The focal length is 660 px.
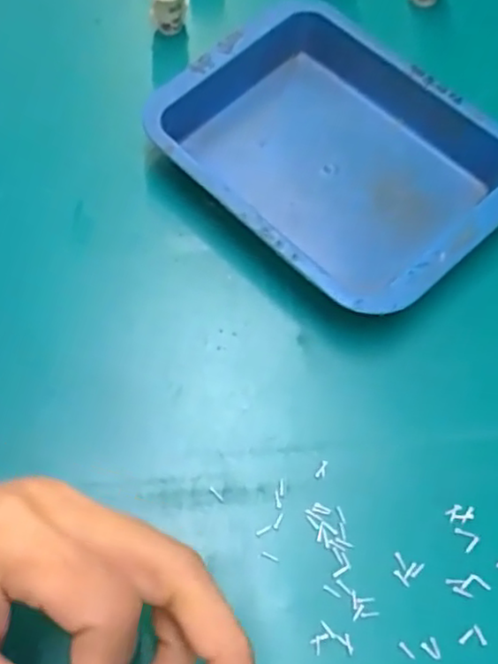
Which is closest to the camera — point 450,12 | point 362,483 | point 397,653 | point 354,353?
point 397,653

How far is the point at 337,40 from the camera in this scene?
0.345m

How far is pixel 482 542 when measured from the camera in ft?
0.892

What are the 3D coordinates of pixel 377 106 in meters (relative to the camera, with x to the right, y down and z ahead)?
(0.062, -0.111, 0.355)

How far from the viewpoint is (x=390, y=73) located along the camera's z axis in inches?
13.56

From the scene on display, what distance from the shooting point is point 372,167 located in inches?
13.71

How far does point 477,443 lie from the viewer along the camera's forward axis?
0.288 metres

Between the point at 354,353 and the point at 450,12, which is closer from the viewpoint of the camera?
the point at 354,353

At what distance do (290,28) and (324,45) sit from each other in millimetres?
19

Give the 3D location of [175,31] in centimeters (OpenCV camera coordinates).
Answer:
(-4.2, -16.3, 37.8)

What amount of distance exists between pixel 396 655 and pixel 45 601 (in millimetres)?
149

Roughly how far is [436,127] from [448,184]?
2.9 centimetres

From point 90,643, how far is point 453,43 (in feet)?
1.191

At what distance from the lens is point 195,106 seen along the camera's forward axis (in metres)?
0.340

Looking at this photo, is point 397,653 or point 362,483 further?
point 362,483

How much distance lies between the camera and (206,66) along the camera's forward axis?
336 millimetres

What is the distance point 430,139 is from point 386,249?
0.203ft

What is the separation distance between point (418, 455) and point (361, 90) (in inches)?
7.39

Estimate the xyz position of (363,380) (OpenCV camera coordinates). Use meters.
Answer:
(0.049, 0.022, 0.301)

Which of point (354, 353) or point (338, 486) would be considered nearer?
point (338, 486)

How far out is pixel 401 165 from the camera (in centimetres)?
34.7

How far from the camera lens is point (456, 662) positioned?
0.827 feet

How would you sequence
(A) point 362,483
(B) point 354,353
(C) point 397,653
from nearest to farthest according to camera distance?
(C) point 397,653
(A) point 362,483
(B) point 354,353
